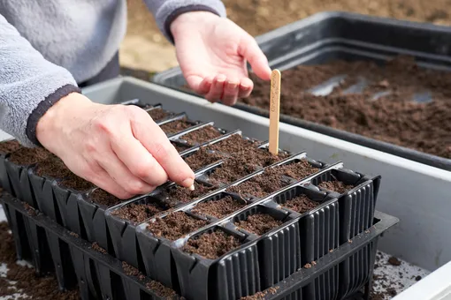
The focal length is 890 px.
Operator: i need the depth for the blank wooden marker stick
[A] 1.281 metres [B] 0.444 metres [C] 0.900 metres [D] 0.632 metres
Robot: C
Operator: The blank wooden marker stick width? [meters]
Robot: 0.010 metres
